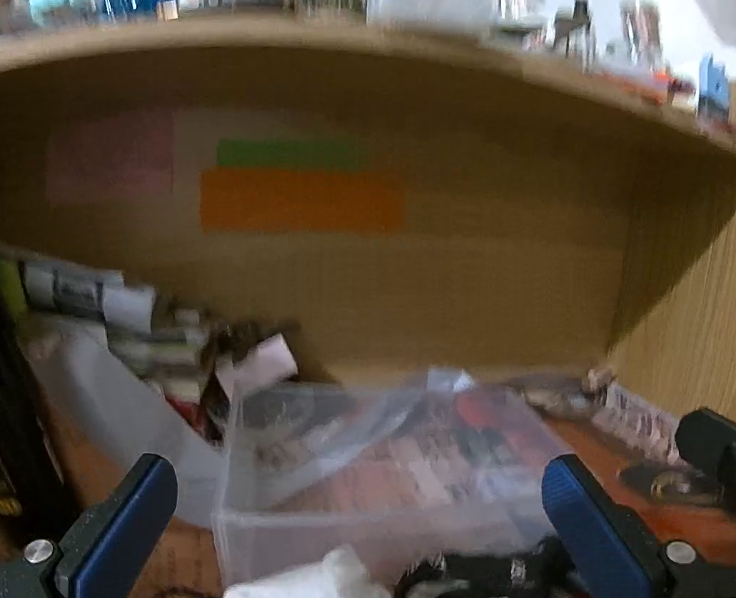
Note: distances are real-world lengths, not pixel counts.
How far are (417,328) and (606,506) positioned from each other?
412 mm

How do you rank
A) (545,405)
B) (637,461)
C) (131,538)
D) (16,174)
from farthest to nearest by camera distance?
(545,405) → (637,461) → (16,174) → (131,538)

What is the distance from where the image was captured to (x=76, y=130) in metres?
0.351

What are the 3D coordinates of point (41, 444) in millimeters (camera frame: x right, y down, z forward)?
(-228, 97, 232)

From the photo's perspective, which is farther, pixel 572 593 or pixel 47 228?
pixel 47 228

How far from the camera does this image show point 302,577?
0.162 m

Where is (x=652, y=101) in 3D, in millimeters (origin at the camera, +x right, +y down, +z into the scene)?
(199, -143, 240)

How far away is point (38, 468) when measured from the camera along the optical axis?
0.226 meters

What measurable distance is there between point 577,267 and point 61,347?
551 mm

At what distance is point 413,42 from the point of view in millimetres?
205

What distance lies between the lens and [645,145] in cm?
39.4

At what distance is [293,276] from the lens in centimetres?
44.6

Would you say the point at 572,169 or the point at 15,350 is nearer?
the point at 15,350

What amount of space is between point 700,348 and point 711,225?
0.451 feet

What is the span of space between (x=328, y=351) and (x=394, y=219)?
15.8 cm

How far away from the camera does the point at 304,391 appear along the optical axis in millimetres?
355

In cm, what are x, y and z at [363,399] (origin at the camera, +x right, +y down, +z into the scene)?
(-0.4, 8.7, 37.4)

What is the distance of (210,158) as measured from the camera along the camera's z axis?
0.394 m

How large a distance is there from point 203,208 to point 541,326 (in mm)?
416

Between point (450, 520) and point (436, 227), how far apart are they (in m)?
0.311

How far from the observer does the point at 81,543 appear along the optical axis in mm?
62

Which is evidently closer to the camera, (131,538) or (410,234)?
(131,538)

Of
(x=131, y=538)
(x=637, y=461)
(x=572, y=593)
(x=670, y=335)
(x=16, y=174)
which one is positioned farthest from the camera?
(x=670, y=335)
